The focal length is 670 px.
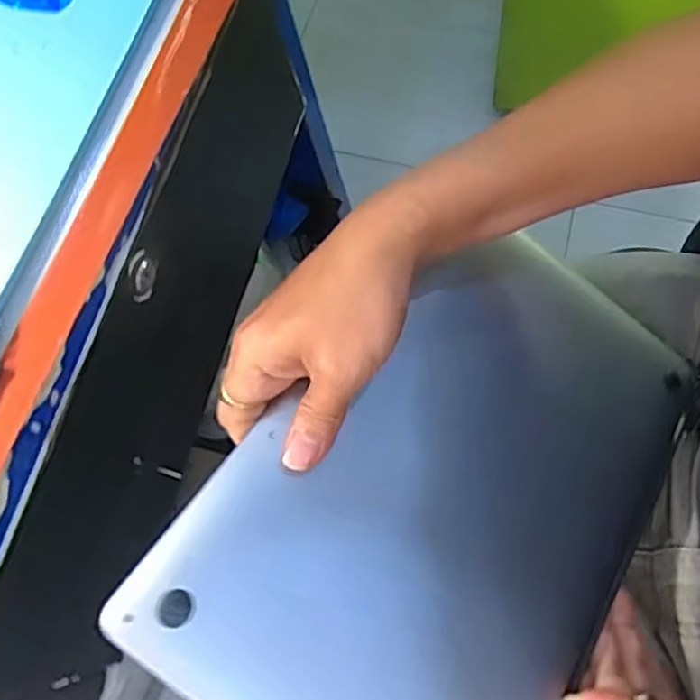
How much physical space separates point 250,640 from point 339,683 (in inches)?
1.90

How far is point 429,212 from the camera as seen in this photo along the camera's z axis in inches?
12.51

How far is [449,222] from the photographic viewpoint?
325 millimetres

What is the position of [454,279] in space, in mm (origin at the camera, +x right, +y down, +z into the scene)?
(64, -44, 398)

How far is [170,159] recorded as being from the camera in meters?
0.416

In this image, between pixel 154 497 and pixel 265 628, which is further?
pixel 154 497

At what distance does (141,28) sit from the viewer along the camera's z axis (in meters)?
0.383

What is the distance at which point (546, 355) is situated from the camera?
0.417 metres

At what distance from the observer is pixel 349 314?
312 millimetres

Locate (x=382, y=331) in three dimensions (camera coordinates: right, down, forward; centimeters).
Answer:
(1.7, -1.0, 31.5)

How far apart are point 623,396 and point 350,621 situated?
0.209 m

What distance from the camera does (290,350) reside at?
12.72 inches

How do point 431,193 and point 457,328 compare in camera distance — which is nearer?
point 431,193

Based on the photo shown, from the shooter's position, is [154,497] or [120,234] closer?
[120,234]

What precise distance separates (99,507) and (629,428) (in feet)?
1.296

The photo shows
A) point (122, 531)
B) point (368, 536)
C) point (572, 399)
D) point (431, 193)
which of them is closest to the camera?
point (431, 193)

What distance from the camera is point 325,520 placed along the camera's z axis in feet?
1.198

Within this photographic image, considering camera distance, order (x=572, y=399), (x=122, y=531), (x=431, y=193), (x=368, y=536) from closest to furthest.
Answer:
(x=431, y=193) → (x=368, y=536) → (x=572, y=399) → (x=122, y=531)

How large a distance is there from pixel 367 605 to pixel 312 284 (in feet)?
0.542

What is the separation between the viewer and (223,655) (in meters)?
0.328

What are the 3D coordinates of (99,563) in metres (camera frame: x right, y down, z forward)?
(-0.183, 0.153, 0.567)

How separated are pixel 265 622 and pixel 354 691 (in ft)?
0.176

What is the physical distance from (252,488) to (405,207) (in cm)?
15.6
